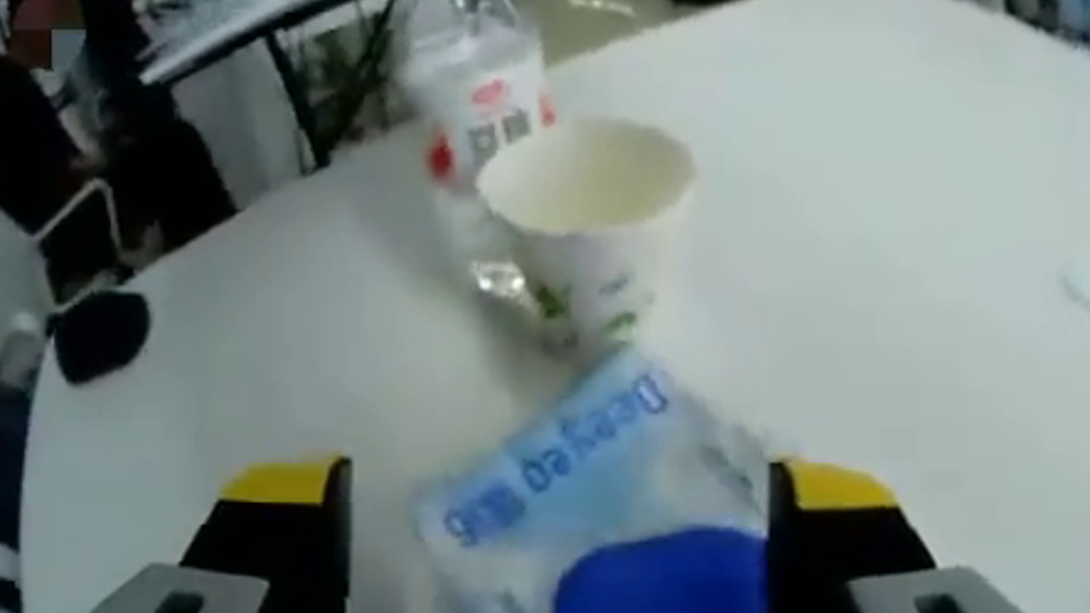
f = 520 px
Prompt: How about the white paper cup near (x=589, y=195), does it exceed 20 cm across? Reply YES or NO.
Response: NO

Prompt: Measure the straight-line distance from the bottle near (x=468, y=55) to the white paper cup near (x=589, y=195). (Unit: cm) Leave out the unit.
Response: 6.6

